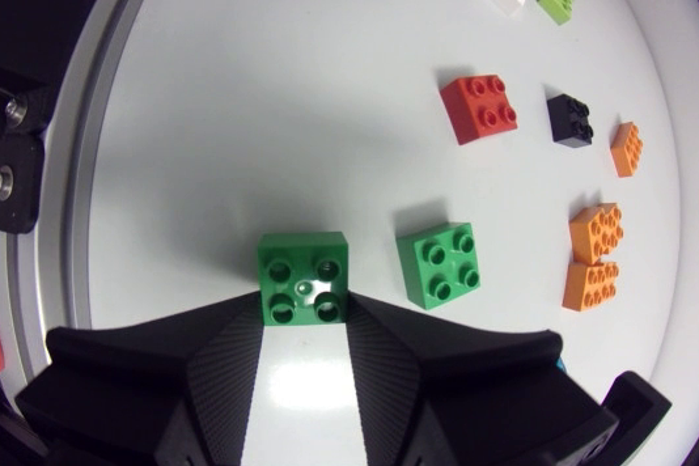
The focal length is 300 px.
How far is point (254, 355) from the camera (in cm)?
9.2
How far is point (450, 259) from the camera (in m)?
0.12
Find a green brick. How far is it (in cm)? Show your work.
Position in the image: (301, 259)
Opposite edges: (259, 280), (347, 277)
Apparent span = √((347 − 259)² + (280 − 277)²) = 88 px
Actual span ≈ 3.2 cm
Distance from the camera = focal length × actual span / apparent span = 300 × 3.2 / 88 = 10.9 cm
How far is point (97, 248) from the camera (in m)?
0.12
